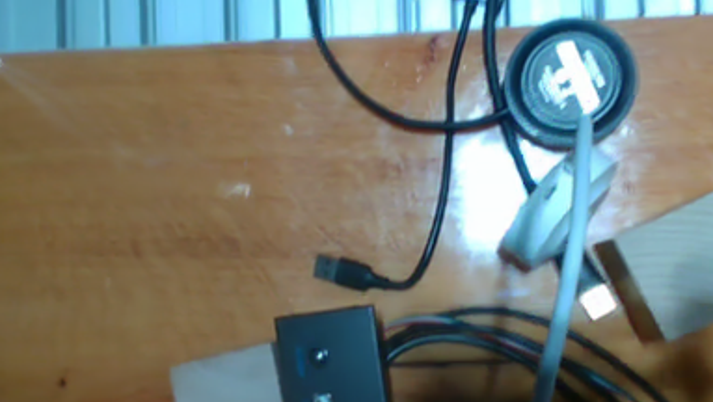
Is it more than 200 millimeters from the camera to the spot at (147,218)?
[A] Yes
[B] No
[A] Yes
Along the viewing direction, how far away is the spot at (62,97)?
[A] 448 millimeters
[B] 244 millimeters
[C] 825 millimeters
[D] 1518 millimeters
[A] 448 millimeters
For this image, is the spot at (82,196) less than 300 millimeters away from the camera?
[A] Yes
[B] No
[B] No
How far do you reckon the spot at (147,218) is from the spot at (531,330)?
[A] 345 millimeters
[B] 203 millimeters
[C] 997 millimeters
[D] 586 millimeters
[B] 203 millimeters
